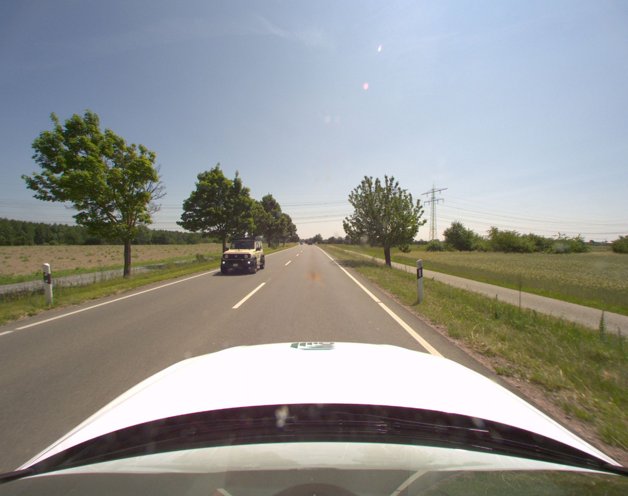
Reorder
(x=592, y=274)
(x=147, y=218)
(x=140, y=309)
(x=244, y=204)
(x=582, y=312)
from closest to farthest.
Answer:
(x=140, y=309) → (x=582, y=312) → (x=147, y=218) → (x=592, y=274) → (x=244, y=204)

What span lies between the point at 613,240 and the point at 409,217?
63.8 meters

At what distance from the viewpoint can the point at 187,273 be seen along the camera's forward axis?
13.2 metres

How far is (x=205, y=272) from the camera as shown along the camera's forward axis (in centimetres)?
1366

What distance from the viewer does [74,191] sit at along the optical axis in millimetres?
11808

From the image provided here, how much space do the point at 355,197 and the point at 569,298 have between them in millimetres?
13399

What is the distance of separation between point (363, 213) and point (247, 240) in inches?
408

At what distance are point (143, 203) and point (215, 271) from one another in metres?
4.74

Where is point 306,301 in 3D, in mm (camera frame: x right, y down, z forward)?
(-196, 1350, 6976)

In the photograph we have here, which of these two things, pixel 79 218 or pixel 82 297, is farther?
pixel 79 218

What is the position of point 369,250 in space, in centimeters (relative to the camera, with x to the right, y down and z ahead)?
(1407, 53, 6910)

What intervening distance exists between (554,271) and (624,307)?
22.2 ft

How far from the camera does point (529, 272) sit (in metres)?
16.1

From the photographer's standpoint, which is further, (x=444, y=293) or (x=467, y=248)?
(x=467, y=248)

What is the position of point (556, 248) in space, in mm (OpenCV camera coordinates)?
(40903, 5, 46319)

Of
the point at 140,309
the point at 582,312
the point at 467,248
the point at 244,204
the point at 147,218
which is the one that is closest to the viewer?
the point at 140,309

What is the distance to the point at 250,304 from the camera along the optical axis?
21.8 ft

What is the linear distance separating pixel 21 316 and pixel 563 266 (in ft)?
93.0

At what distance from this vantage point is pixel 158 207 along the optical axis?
15.8m

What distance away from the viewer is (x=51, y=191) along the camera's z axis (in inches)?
513

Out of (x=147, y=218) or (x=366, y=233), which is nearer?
(x=147, y=218)

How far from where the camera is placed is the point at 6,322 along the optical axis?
526cm

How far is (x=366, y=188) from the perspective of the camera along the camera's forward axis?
66.2 ft
